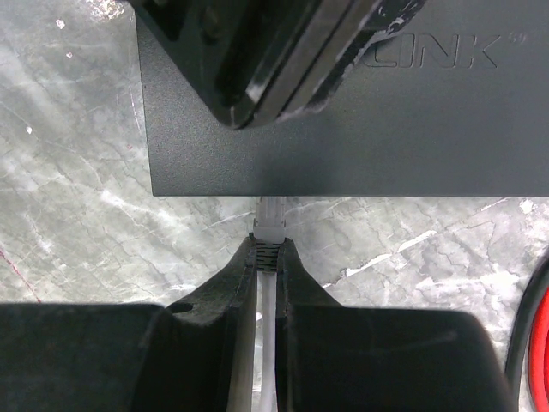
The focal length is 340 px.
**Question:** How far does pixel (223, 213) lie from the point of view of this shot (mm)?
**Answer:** Roughly 150 millimetres.

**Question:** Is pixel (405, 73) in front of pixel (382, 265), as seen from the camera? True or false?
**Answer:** True.

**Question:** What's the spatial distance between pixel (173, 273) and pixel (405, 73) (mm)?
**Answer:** ~127 millimetres

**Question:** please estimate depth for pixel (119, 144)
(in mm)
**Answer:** Close to 141 millimetres.

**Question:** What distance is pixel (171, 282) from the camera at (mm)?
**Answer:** The depth is 159 millimetres.

